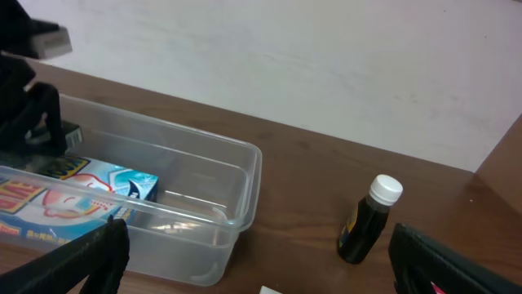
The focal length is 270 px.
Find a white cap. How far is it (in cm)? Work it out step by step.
Pixel: (387, 187)
Endpoints: (377, 202), (393, 178)
Apparent span = √((393 - 377)² + (202 - 178)²) = 29 px
Real span ≈ 3.2 cm
Depth = focal length · real span / apparent span = 270 · 3.2 / 29 = 29.8 cm
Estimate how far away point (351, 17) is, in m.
0.507
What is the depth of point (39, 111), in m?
0.222
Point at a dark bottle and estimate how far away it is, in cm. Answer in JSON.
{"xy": [364, 224], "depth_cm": 29.4}
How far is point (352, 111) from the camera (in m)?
0.597
